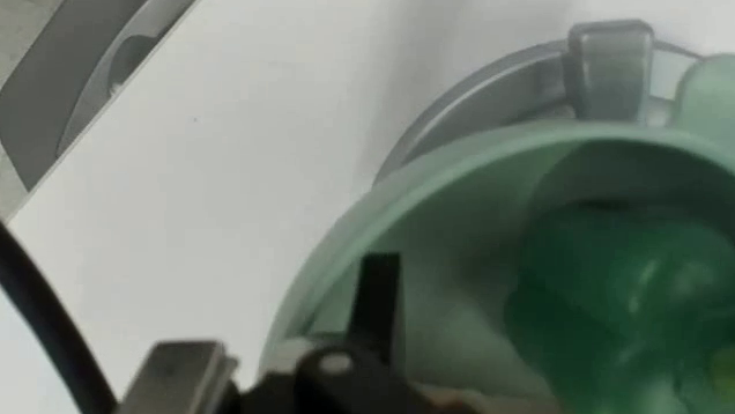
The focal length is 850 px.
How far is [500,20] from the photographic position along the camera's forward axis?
0.203m

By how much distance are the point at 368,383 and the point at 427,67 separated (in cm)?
11.1

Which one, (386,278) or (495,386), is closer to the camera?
(386,278)

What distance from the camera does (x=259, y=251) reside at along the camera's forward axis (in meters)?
0.223

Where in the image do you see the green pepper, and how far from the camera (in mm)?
(647, 327), 155 mm

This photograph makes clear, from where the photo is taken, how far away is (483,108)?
20.1 centimetres

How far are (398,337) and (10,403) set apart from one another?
0.145 m

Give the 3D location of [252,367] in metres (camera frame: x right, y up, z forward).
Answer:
(-0.030, -0.043, 0.234)

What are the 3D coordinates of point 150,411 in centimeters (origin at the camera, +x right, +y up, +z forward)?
(-2.7, -2.5, 10.9)

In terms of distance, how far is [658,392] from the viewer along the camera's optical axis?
0.503 ft

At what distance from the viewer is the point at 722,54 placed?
20.0 centimetres

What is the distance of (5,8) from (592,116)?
1069 millimetres

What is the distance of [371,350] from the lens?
0.123m

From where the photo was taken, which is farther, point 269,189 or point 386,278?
point 269,189

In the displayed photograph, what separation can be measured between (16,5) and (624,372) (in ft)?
3.619

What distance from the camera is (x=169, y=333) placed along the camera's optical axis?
23.1cm

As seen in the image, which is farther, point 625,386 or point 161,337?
point 161,337

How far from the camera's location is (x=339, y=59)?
0.679 ft
